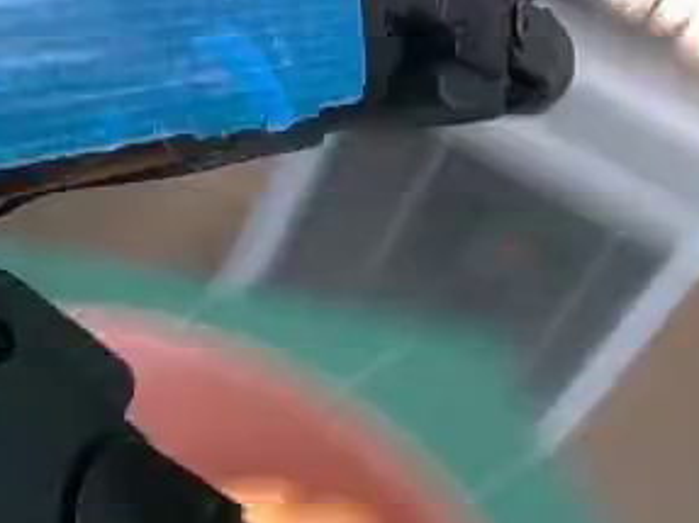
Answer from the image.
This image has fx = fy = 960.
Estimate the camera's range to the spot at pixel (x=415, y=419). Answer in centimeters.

46.8 cm from the camera.

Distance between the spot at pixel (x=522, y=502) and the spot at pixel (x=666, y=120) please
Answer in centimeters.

Around 66.2 cm, point to point.

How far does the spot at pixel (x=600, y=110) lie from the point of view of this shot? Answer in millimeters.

About 1008 mm.

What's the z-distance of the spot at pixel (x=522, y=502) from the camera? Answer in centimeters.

Its depth is about 45.2 cm.

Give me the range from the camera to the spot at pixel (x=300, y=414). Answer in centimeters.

Close to 28.0 cm.

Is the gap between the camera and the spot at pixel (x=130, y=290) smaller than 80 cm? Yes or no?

Yes

